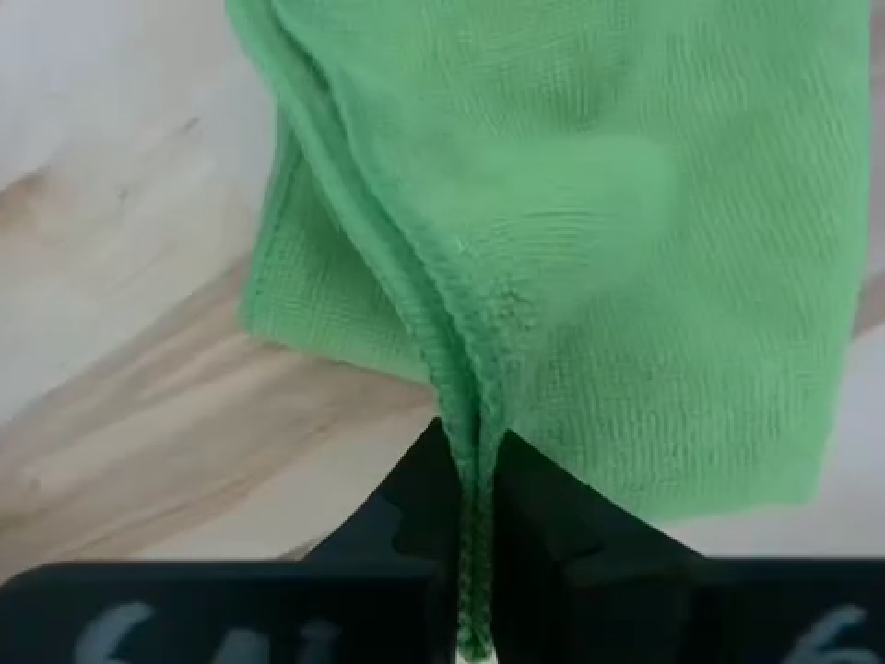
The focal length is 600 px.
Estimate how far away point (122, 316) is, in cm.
17.5
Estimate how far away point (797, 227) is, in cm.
14.6
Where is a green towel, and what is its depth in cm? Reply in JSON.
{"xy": [565, 238], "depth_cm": 13.3}
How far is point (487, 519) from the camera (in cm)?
8.5
